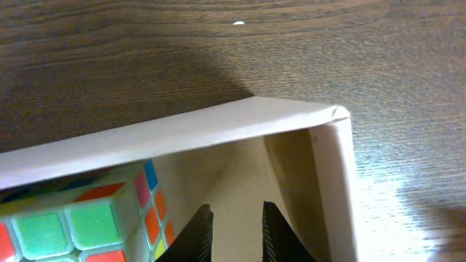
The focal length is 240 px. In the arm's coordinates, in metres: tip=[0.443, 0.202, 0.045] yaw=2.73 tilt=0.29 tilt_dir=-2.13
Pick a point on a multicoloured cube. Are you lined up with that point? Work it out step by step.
Multicoloured cube: at (97, 221)
Going straight down, the gripper lands at: (227, 175)
Error right in the image ≈ -0.051 m
Error up in the image ≈ 0.000 m
Image right, in the arm's axes = (cos(yaw), sin(yaw)) = (cos(2.73), sin(2.73)) = (-0.916, 0.400)
Image up, in the arm's axes = (-sin(yaw), cos(yaw)) = (-0.400, -0.916)
Move = error right × image right + error up × image up = -0.051 × (-0.916, 0.400) + 0.000 × (-0.400, -0.916) = (0.047, -0.020) m
Goal = tip + move = (0.443, 0.202) + (0.047, -0.020) = (0.490, 0.182) m
Distance to move = √(0.047² + (-0.020)²) = 0.051 m
Lined up (within 0.02 m)? 0.051 ≥ 0.02, so no
